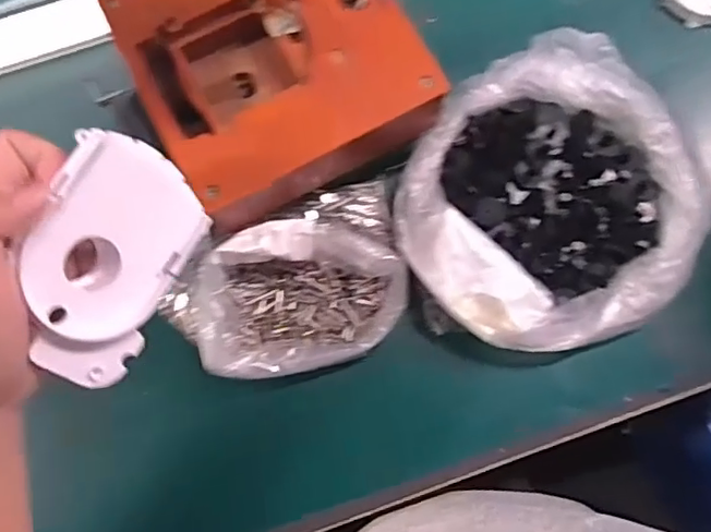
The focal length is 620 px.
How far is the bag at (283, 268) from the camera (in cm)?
36.9
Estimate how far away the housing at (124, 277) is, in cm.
27.0
